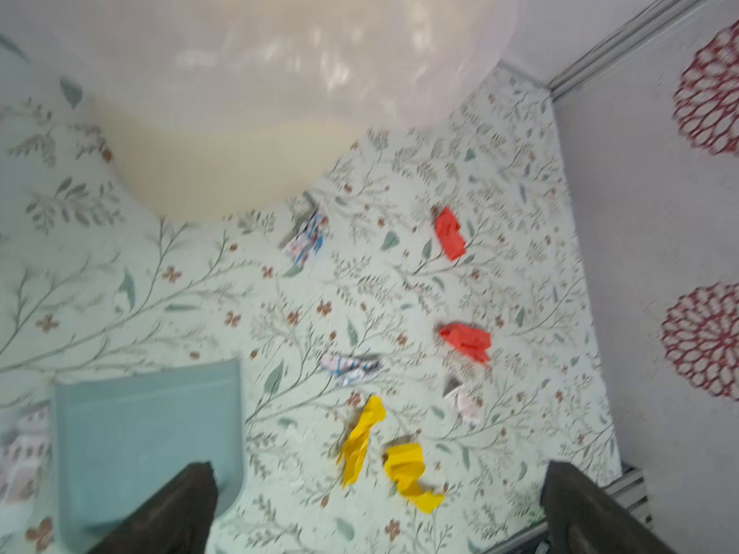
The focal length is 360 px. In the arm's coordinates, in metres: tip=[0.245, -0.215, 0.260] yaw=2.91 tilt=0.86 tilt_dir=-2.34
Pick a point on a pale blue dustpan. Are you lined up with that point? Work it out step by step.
Pale blue dustpan: pixel (136, 426)
Spot straight below the gripper: (219, 410)
Error right in the picture: about -0.060 m
Error up in the picture: about -0.009 m
Picture right, in the arm's axes = (cos(yaw), sin(yaw)) = (cos(2.91), sin(2.91)) = (-0.973, 0.230)
Picture up, in the arm's axes = (-sin(yaw), cos(yaw)) = (-0.230, -0.973)
Move = error right * picture right + error up * picture up = -0.060 * (-0.973, 0.230) + (-0.009) * (-0.230, -0.973) = (0.060, -0.005) m
Target = tip + move = (0.245, -0.215) + (0.060, -0.005) = (0.305, -0.220) m
Distance to move = sqrt(0.060^2 + (-0.005)^2) = 0.060 m
Lined up (within 0.02 m)? 0.060 >= 0.02, so no
